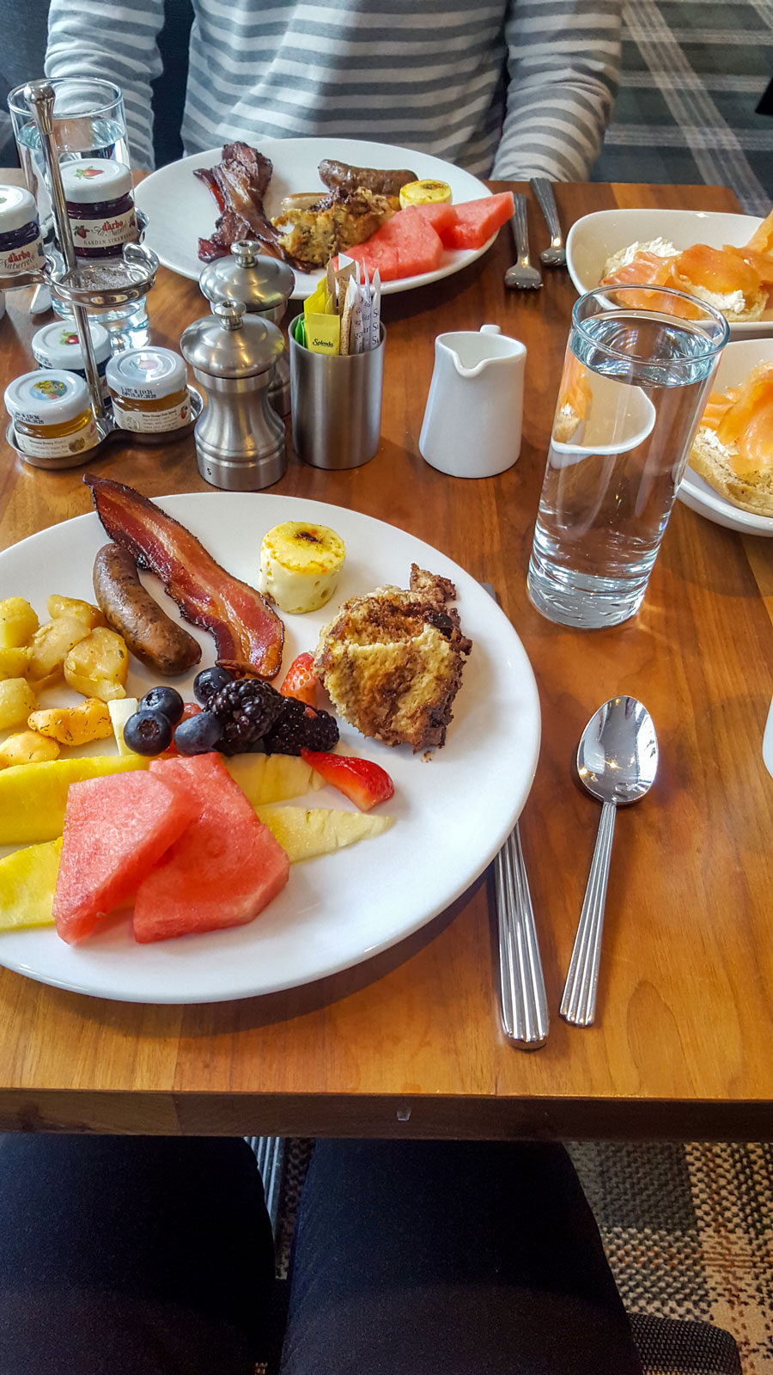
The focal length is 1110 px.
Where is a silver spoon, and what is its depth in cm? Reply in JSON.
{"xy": [614, 785], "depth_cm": 49.0}
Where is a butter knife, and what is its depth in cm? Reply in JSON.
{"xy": [517, 946], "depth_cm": 43.3}
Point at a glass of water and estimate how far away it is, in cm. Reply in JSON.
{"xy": [619, 449], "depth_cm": 51.7}
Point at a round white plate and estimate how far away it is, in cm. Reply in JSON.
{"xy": [290, 175], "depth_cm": 87.1}
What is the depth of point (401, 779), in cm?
47.8
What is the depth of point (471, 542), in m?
0.617
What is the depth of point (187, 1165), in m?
0.529
